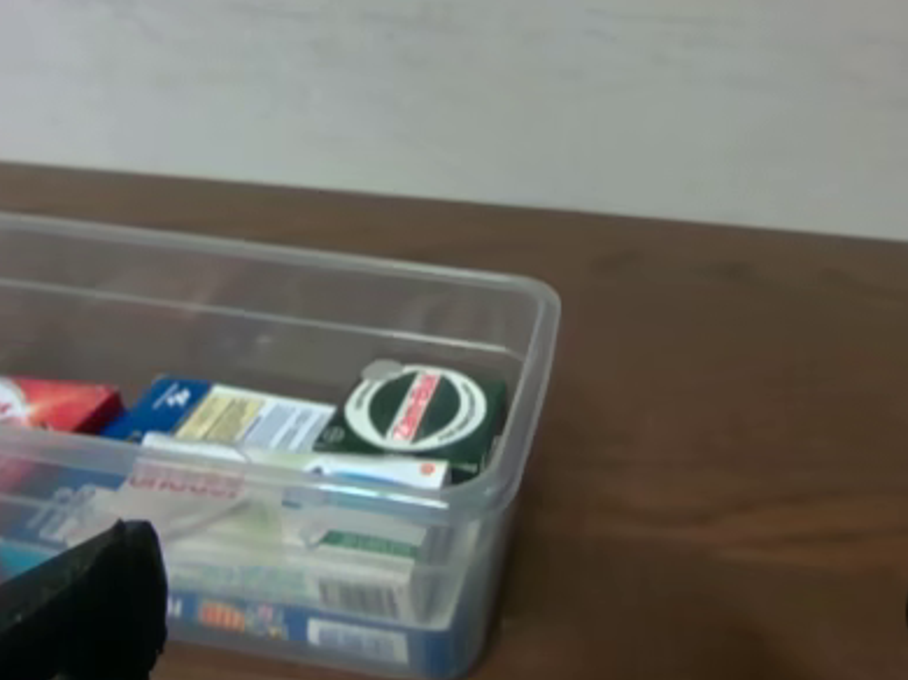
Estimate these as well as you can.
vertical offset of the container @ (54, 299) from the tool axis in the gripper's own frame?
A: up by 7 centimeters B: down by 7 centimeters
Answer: B: down by 7 centimeters
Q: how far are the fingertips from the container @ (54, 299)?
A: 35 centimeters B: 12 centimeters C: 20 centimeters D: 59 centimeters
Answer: A: 35 centimeters
